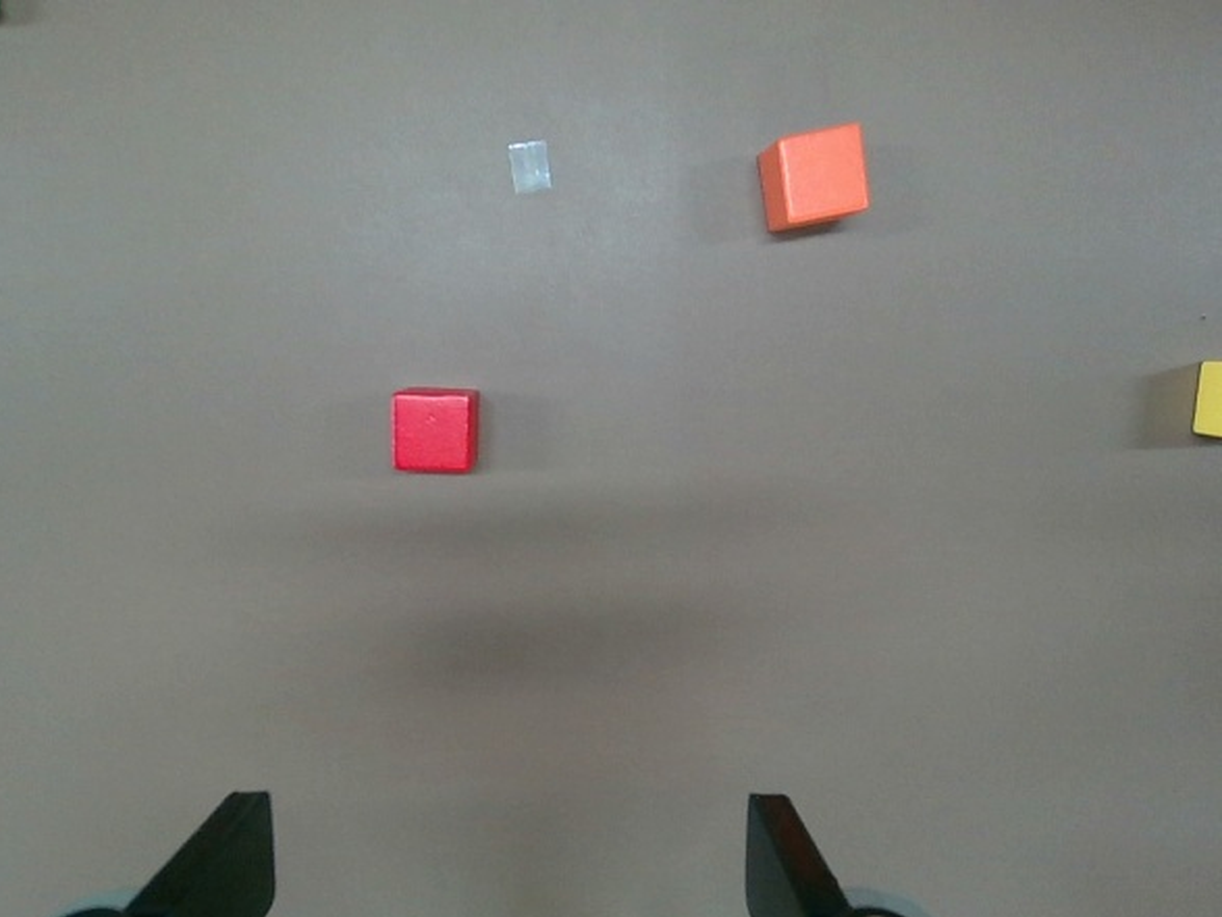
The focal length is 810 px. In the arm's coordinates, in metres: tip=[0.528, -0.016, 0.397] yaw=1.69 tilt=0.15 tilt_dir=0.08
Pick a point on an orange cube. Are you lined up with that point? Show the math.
Orange cube: at (813, 171)
Where the gripper would land: (550, 459)
Offset right in the picture ≈ 0.161 m
Offset up in the picture ≈ 0.177 m
Picture right, in the arm's axes = (cos(yaw), sin(yaw)) = (cos(1.69), sin(1.69)) = (-0.119, 0.993)
Picture up, in the arm's axes = (-sin(yaw), cos(yaw)) = (-0.993, -0.119)
Move = offset right * picture right + offset up * picture up = 0.161 * (-0.119, 0.993) + 0.177 * (-0.993, -0.119) = (-0.195, 0.139) m
Target = tip + move = (0.528, -0.016) + (-0.195, 0.139) = (0.333, 0.123) m
Distance to move = sqrt((-0.195)^2 + 0.139^2) = 0.239 m
Lined up (within 0.02 m)? 0.239 >= 0.02, so no
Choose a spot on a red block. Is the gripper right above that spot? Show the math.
Red block: at (435, 421)
Where the gripper would land: (550, 459)
Offset right in the picture ≈ -0.069 m
Offset up in the picture ≈ 0.035 m
Picture right, in the arm's axes = (cos(yaw), sin(yaw)) = (cos(1.69), sin(1.69)) = (-0.119, 0.993)
Picture up, in the arm's axes = (-sin(yaw), cos(yaw)) = (-0.993, -0.119)
Move = offset right * picture right + offset up * picture up = -0.069 * (-0.119, 0.993) + 0.035 * (-0.993, -0.119) = (-0.027, -0.073) m
Target = tip + move = (0.528, -0.016) + (-0.027, -0.073) = (0.501, -0.089) m
Distance to move = sqrt((-0.027)^2 + (-0.073)^2) = 0.078 m
Lined up (within 0.02 m)? 0.078 >= 0.02, so no
